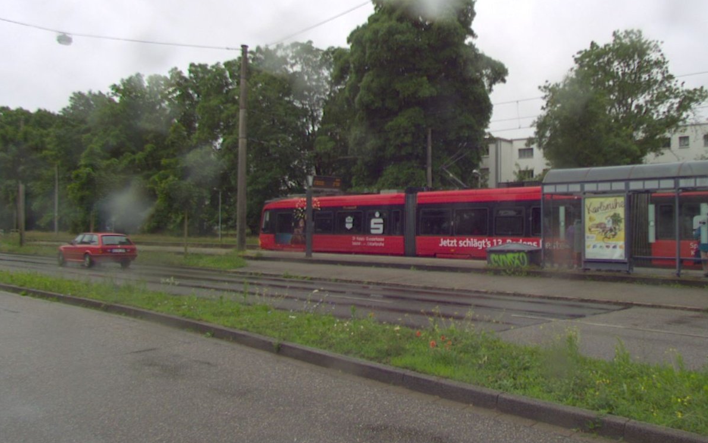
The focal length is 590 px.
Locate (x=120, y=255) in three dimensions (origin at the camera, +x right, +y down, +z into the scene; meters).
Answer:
(-8.89, 1.26, 23.79)

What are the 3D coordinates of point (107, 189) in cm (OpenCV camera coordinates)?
(-1315, -168, 3330)

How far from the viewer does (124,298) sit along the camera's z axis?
10992 millimetres

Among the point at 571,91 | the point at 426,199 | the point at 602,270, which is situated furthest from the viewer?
the point at 571,91

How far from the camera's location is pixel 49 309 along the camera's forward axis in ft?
36.0

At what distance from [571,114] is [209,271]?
33.1 m

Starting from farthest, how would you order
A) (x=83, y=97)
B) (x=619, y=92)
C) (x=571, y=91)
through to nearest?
(x=83, y=97), (x=619, y=92), (x=571, y=91)

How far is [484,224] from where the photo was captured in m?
28.3

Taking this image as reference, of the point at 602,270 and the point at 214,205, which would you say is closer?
the point at 602,270

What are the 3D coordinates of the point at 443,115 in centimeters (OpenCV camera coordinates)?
(644, -731, 4180)

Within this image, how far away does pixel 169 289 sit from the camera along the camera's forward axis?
1131 centimetres

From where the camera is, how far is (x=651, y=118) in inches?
2111

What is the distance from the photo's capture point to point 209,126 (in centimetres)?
5721

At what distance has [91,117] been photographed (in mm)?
70105

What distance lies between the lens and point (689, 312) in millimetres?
11188

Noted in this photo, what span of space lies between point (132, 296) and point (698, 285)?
1287 centimetres

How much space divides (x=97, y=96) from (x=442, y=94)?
183 feet

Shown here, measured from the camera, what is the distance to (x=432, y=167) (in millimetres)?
41437

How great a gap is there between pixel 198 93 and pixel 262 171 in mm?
20081

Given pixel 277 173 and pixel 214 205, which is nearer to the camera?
pixel 277 173

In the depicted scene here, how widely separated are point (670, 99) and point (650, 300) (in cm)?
5511

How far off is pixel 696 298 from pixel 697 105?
181 feet

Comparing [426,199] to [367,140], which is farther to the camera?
[367,140]
